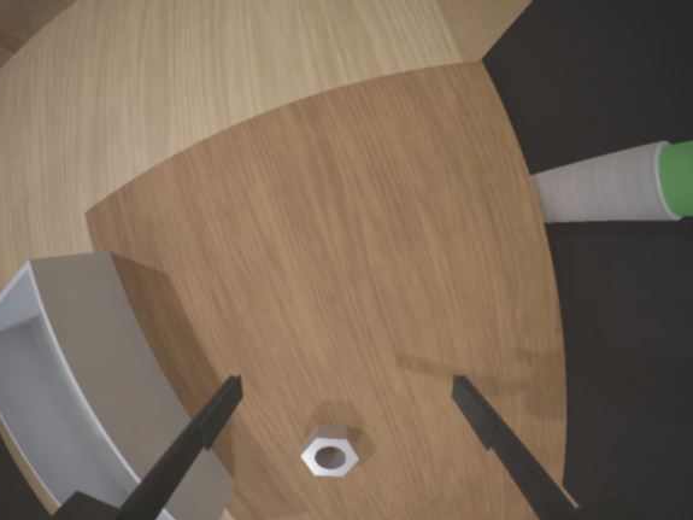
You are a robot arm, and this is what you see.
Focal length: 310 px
Question: What is the Euclidean distance from the gripper fingertips to the bin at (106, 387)?
Answer: about 16.4 cm

Question: How far is it, along the gripper's heading, from the fingertips to the nut?
Answer: about 9.6 cm

Question: in the cam frame, jaws up or down toward the nut
Answer: down

Question: How far apart sideways are the gripper tips and the nut, and in what direction?
Answer: left 1.4 cm

Question: What's the left-right separation from the fingertips to the spot at (342, 94)?
Answer: left 0.3 cm

Question: Estimate the distance from the fingertips to the spot at (194, 339).
Answer: about 15.5 cm

